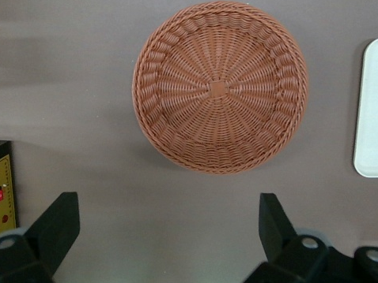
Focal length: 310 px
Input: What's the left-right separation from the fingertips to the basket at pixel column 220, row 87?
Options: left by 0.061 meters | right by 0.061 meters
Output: right by 0.061 meters
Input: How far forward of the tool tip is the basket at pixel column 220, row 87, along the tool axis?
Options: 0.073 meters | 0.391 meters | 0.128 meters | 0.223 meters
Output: 0.391 meters
